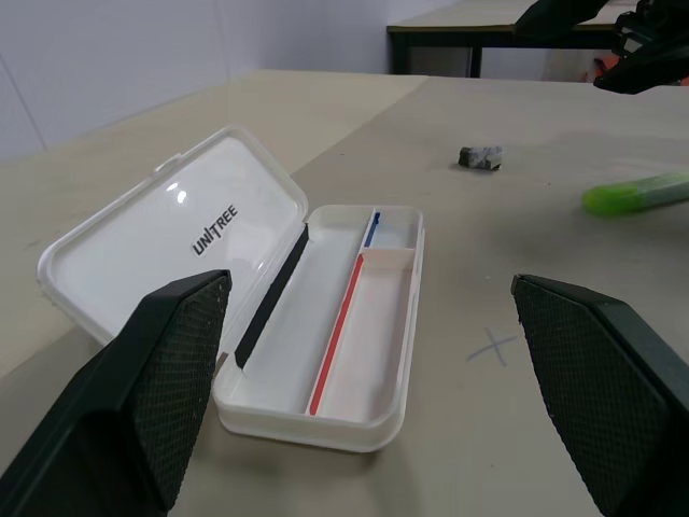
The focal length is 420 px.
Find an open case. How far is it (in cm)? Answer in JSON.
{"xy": [324, 324], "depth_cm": 24.0}
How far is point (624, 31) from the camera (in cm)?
25.9
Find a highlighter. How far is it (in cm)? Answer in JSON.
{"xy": [637, 193], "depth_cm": 31.3}
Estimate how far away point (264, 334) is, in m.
0.235
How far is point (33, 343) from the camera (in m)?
0.248
